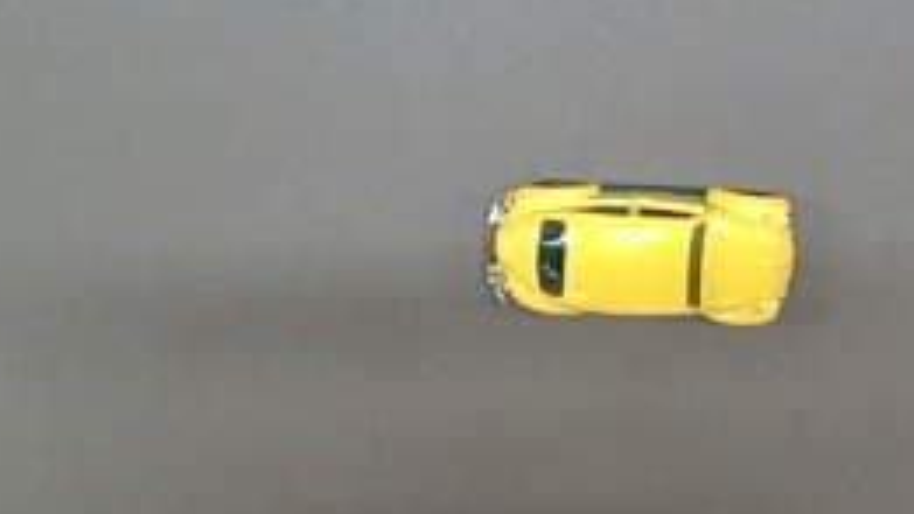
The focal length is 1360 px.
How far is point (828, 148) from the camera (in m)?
0.490
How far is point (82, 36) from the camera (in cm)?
46.3
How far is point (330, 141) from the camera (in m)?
0.479
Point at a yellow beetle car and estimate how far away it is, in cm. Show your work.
Position in the image: (572, 250)
Edge pixels: (487, 242), (794, 260)
Apparent size = √((794 - 487)² + (260 - 242)²) = 308 px
Real size ≈ 10.8 cm
Distance from the camera = focal length · real size / apparent size = 1360 · 10.8 / 308 = 47.7 cm
